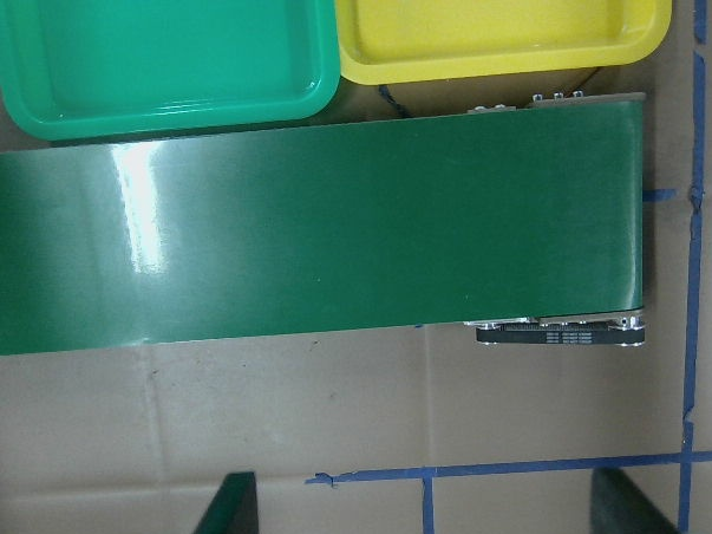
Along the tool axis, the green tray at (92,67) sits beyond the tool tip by 0.305 meters.
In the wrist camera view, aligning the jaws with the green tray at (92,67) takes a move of 0.248 meters left and 0.207 meters up.
